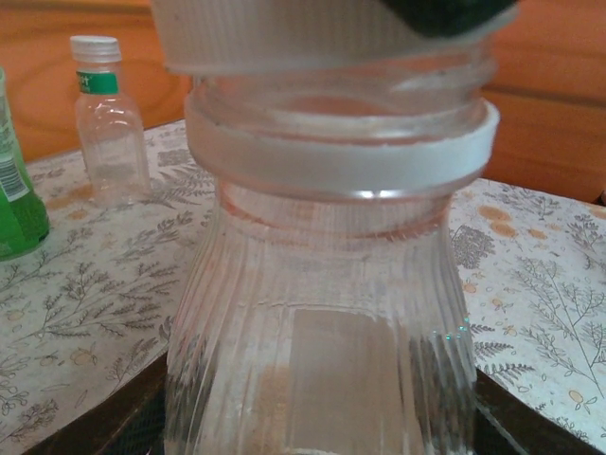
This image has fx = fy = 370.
I need to line up with the green bottle. How far sideways?
Left by 0.234 m

What left/right and up/down correction puts the green label @ <93, 82> dead ahead of the jaws?
Left by 0.199 m and up by 0.041 m

What's the approach distance from the fingertips to the white cap @ <91, 49>?
0.289 m

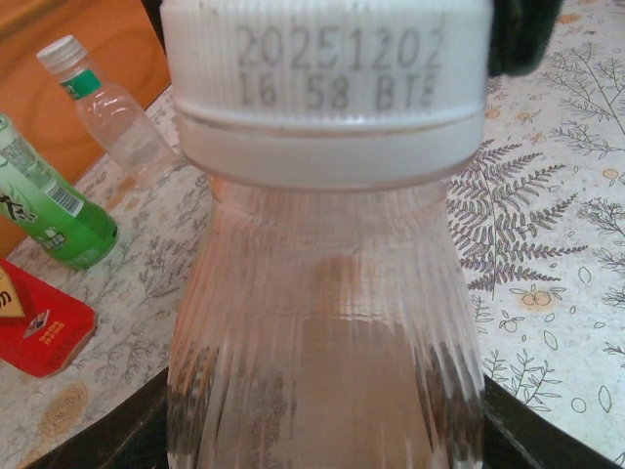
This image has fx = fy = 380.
I need to line up with the green label @ <83, 83>. How far sideways?
Left by 0.231 m

What left/right and up/down correction puts the white cap @ <65, 51> dead ahead of the jaws?
Left by 0.237 m and up by 0.068 m

What's the approach distance from the fingertips to the green label @ <83, 83>?
0.325 m

